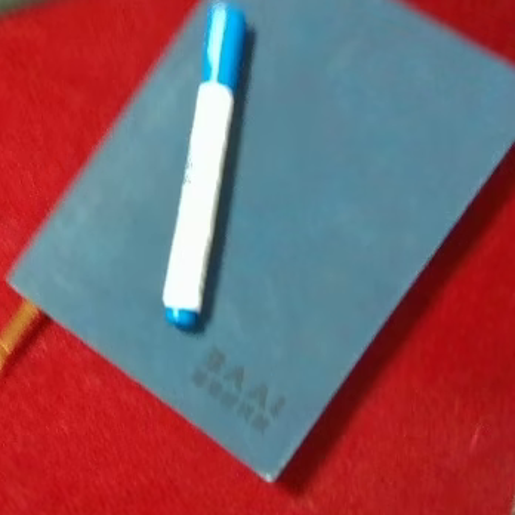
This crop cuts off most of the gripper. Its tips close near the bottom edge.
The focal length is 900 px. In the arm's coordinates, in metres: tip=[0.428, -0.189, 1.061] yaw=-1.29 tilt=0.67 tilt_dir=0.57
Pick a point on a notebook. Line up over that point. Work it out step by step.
Notebook: at (378, 120)
Going straight down, the gripper lands at: (270, 489)
Error right in the picture ~ 0.056 m
Error up in the picture ~ 0.165 m
Picture right, in the arm's axes = (cos(yaw), sin(yaw)) = (cos(-1.29), sin(-1.29)) = (0.277, -0.961)
Picture up, in the arm's axes = (-sin(yaw), cos(yaw)) = (0.961, 0.277)
Move = error right * picture right + error up * picture up = 0.056 * (0.277, -0.961) + 0.165 * (0.961, 0.277) = (0.174, -0.008) m
New position = tip + move = (0.428, -0.189) + (0.174, -0.008) = (0.602, -0.197) m
Distance to move = sqrt(0.174**2 + (-0.008)**2) = 0.174 m
Lined up before the move (within 0.02 m)? 0.174 >= 0.02, so no
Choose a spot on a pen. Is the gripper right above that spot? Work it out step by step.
Pen: at (184, 290)
Going straight down, the gripper lands at: (270, 489)
Error right in the picture ~ -0.034 m
Error up in the picture ~ 0.086 m
Picture right, in the arm's axes = (cos(yaw), sin(yaw)) = (cos(-1.29), sin(-1.29)) = (0.277, -0.961)
Picture up, in the arm's axes = (-sin(yaw), cos(yaw)) = (0.961, 0.277)
Move = error right * picture right + error up * picture up = -0.034 * (0.277, -0.961) + 0.086 * (0.961, 0.277) = (0.073, 0.056) m
New position = tip + move = (0.428, -0.189) + (0.073, 0.056) = (0.501, -0.133) m
Distance to move = sqrt(0.073**2 + 0.056**2) = 0.092 m
Lined up (within 0.02 m)? 0.092 >= 0.02, so no
